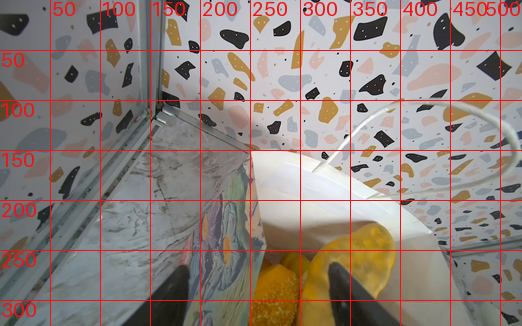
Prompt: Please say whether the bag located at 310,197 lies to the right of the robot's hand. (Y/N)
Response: Y

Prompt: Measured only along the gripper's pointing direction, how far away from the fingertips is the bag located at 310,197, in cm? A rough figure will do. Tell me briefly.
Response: 10 cm.

